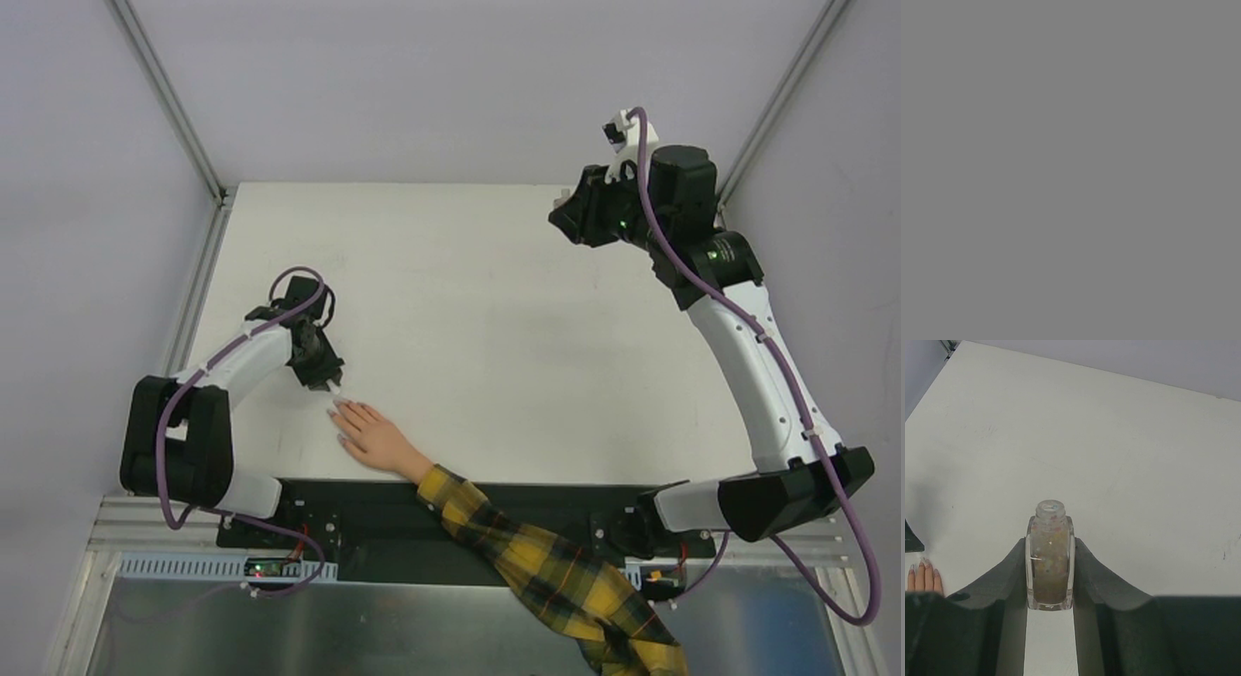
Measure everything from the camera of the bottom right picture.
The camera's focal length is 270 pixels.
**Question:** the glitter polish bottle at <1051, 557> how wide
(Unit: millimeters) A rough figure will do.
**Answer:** Approximately 20mm

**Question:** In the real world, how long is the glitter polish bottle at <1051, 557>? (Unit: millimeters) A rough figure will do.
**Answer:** Approximately 48mm

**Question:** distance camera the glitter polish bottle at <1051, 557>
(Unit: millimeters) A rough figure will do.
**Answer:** Approximately 113mm

